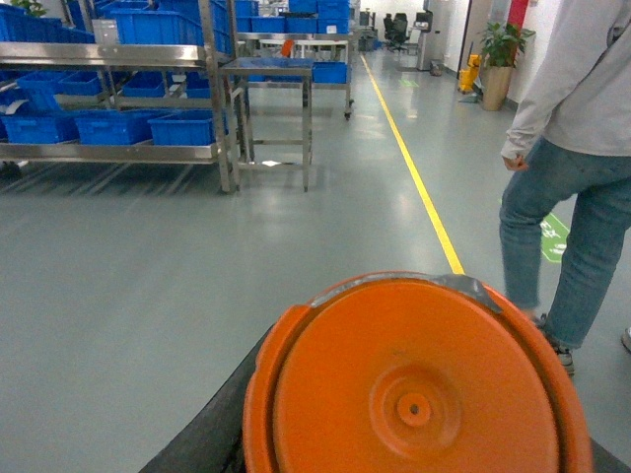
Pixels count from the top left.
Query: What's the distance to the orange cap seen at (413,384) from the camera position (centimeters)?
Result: Approximately 7 centimeters.
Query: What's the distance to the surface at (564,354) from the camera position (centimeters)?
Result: Approximately 140 centimeters.
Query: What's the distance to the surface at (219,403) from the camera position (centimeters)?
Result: Approximately 7 centimeters.
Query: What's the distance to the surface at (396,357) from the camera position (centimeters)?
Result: Approximately 7 centimeters.
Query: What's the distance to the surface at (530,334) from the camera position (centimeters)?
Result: Approximately 7 centimeters.
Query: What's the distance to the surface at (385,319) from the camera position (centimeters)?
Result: Approximately 7 centimeters.
